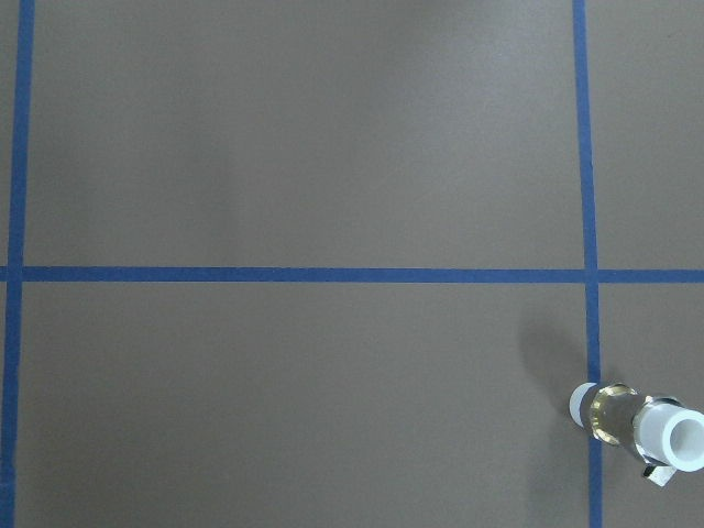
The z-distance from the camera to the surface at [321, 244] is 14.0in.
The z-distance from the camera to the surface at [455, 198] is 14.5in.
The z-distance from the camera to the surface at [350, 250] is 14.1in.
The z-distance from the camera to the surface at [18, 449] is 13.0in.
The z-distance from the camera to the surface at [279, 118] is 14.1in.
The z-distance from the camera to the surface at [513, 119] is 14.7in.
